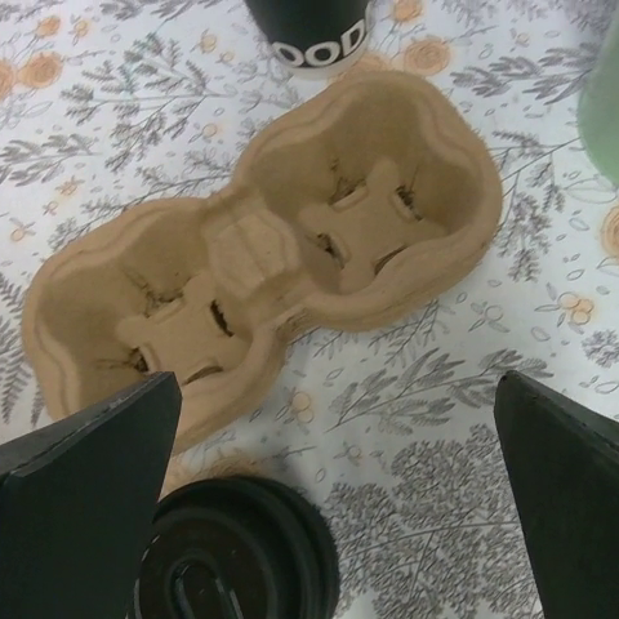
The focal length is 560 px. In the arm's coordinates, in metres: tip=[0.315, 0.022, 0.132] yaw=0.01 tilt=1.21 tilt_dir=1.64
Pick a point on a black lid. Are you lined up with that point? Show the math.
Black lid: at (237, 561)
Going straight down, the gripper lands at: (380, 438)
Error right in the image ≈ -0.053 m
Error up in the image ≈ -0.052 m
Image right, in the arm's axes = (cos(yaw), sin(yaw)) = (cos(0.01), sin(0.01)) = (1.000, 0.010)
Image up, in the arm's axes = (-sin(yaw), cos(yaw)) = (-0.010, 1.000)
Move = error right × image right + error up × image up = -0.053 × (1.000, 0.010) + (-0.052) × (-0.010, 1.000) = (-0.052, -0.053) m
Goal = tip + move = (0.315, 0.022) + (-0.052, -0.053) = (0.263, -0.031) m
Distance to move = √((-0.052)² + (-0.053)²) = 0.074 m
Lined up (within 0.02 m)? 0.074 ≥ 0.02, so no
